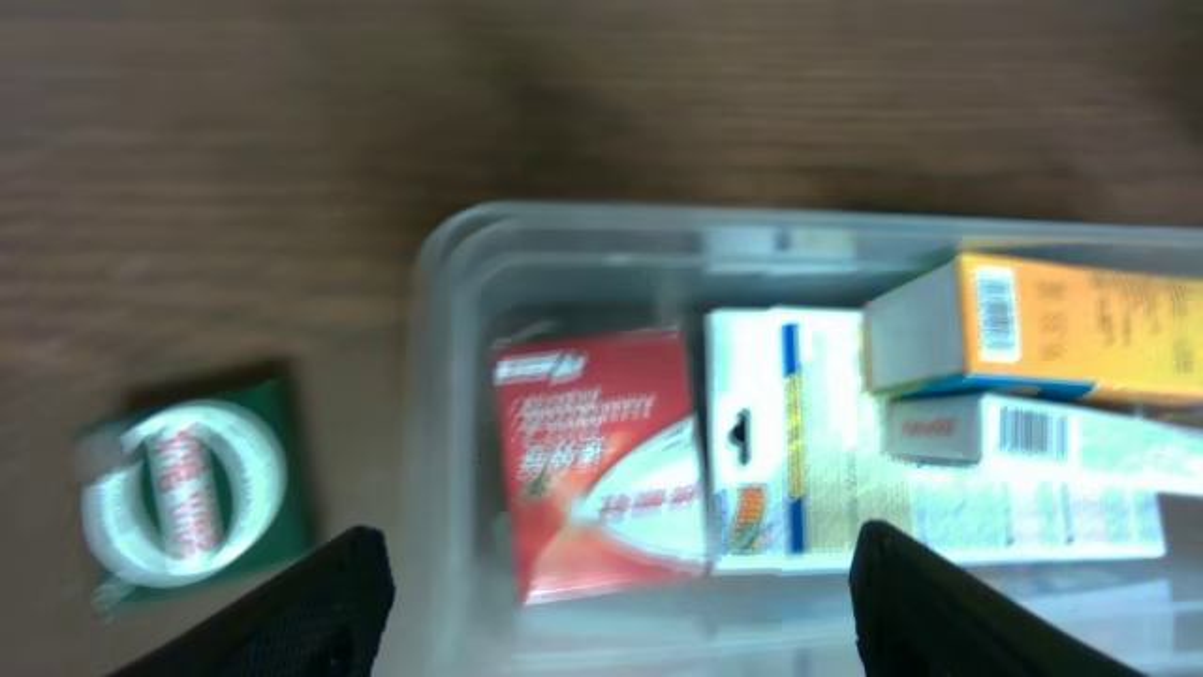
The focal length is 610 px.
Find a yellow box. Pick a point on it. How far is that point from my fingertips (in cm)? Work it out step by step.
Where the fingertips would meet: at (599, 556), depth ≈ 9.5 cm
Yellow box: at (1072, 331), depth ≈ 19.5 cm
Forward = object depth - fingertip depth = 19.5 - 9.5 = 10.0 cm
Right of the fingertips ≈ 15.1 cm
Down from the fingertips ≈ -3.6 cm
Straight-line distance = √(forward² + right² + down²) = √(10.0² + 15.1² + (-3.6)²) = 18.5 cm
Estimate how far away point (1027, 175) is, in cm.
30.7
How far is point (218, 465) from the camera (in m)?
0.21
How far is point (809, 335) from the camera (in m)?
0.24
